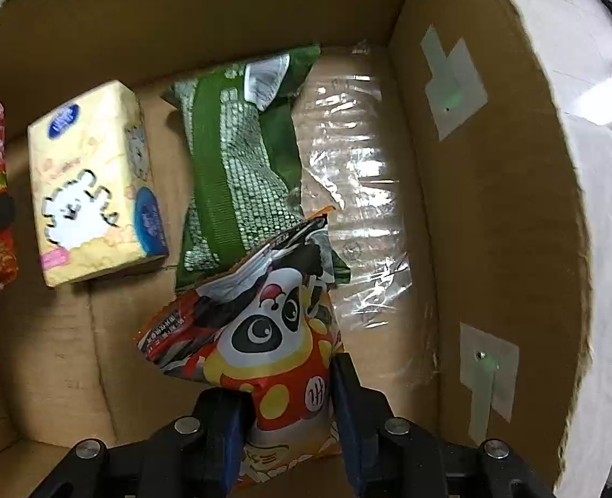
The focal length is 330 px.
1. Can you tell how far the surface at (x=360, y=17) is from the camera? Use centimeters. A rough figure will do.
about 15cm
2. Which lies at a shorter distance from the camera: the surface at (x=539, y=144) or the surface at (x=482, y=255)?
the surface at (x=539, y=144)
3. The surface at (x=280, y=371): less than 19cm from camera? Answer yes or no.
yes
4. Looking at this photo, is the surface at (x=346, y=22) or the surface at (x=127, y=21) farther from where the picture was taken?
the surface at (x=346, y=22)
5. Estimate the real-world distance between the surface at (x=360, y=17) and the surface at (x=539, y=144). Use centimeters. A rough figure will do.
about 13cm
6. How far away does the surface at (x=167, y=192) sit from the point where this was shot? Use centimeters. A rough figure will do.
about 18cm
